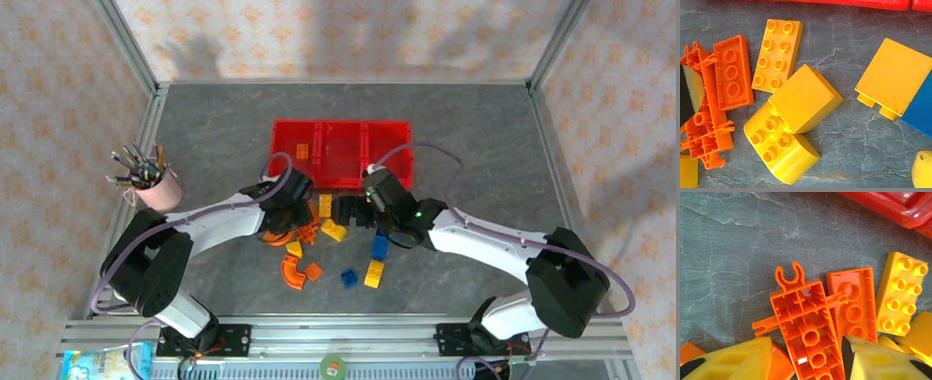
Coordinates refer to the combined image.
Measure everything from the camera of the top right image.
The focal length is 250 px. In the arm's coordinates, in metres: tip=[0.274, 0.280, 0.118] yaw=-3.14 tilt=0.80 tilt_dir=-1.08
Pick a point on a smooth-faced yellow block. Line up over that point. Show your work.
Smooth-faced yellow block: at (804, 98)
Where the gripper would land: (849, 146)
Gap right in the image ≈ -0.021 m
Gap up in the image ≈ 0.033 m
Image right, in the arm's axes = (cos(yaw), sin(yaw)) = (cos(-3.14), sin(-3.14)) = (-1.000, -0.002)
Image up, in the arm's axes = (-sin(yaw), cos(yaw)) = (0.002, -1.000)
Move = gap right × image right + gap up × image up = -0.021 × (-1.000, -0.002) + 0.033 × (0.002, -1.000) = (0.021, -0.033) m
Goal = tip + move = (0.274, 0.280) + (0.021, -0.033) = (0.295, 0.247) m
Length of the move = √(0.021² + (-0.033)²) = 0.039 m
Lined up already (within 0.02 m)? 0.039 ≥ 0.02, so no
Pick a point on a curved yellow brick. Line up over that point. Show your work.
Curved yellow brick: at (781, 151)
Where the gripper would land: (849, 146)
Gap right in the image ≈ -0.044 m
Gap up in the image ≈ -0.004 m
Image right, in the arm's axes = (cos(yaw), sin(yaw)) = (cos(-3.14), sin(-3.14)) = (-1.000, -0.002)
Image up, in the arm's axes = (-sin(yaw), cos(yaw)) = (0.002, -1.000)
Move = gap right × image right + gap up × image up = -0.044 × (-1.000, -0.002) + (-0.004) × (0.002, -1.000) = (0.044, 0.004) m
Goal = tip + move = (0.274, 0.280) + (0.044, 0.004) = (0.318, 0.284) m
Length of the move = √(0.044² + 0.004²) = 0.044 m
Lined up already (within 0.02 m)? 0.044 ≥ 0.02, so no
